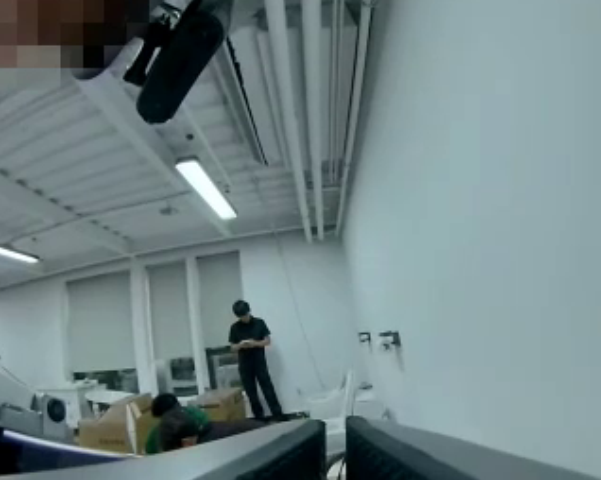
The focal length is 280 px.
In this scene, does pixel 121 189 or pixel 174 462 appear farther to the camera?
pixel 121 189

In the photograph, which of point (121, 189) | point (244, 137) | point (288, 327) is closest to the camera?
point (244, 137)

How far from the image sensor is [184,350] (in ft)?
13.33

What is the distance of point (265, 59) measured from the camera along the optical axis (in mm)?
1536

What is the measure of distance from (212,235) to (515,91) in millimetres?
4140

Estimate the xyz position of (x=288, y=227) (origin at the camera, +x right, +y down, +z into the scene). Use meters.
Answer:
(-0.180, -0.181, 4.202)

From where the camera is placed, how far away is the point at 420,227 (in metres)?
1.21

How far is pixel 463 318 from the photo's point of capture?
0.87 meters

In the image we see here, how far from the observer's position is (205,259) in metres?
4.41

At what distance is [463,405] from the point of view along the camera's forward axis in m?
0.86

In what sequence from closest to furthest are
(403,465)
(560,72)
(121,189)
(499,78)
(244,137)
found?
1. (403,465)
2. (560,72)
3. (499,78)
4. (244,137)
5. (121,189)

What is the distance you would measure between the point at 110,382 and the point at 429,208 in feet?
16.68

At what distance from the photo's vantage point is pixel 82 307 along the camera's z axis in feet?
13.71

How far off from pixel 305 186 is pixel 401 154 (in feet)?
4.96

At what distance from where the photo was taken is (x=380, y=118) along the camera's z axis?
154.5cm

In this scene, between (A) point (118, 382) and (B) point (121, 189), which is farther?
(A) point (118, 382)

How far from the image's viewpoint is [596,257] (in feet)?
1.12

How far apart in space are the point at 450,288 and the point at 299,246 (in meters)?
3.25

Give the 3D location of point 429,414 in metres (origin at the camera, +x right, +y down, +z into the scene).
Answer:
(0.665, 0.904, 1.221)

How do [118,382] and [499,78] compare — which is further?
[118,382]

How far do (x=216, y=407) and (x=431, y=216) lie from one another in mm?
3158

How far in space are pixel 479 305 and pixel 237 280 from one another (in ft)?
12.49

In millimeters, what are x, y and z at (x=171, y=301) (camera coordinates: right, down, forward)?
(-2042, 915, 4276)
